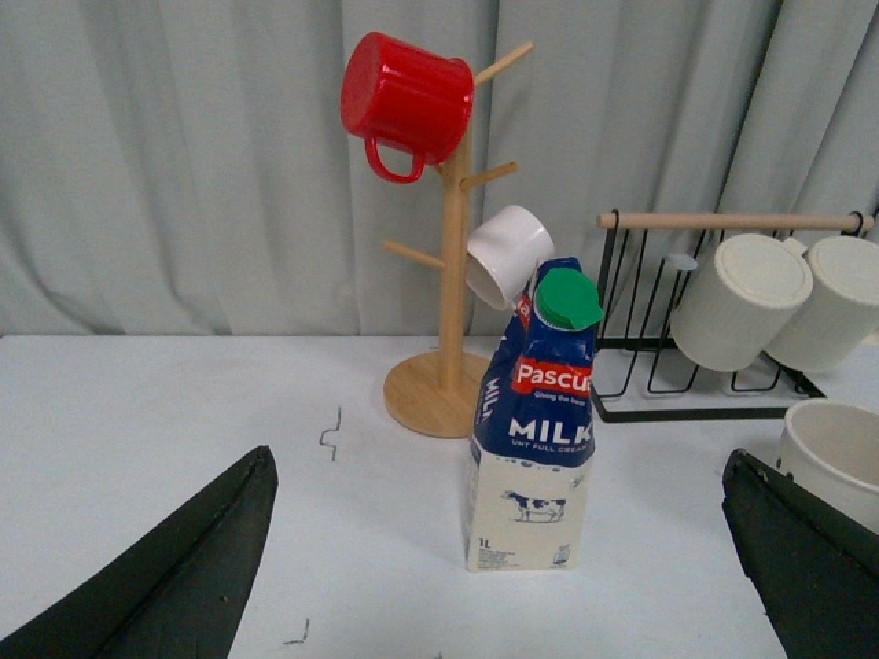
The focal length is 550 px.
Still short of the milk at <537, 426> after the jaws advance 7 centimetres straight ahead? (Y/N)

Y.

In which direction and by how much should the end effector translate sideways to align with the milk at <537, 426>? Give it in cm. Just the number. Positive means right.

+4.3

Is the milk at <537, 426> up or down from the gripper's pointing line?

down

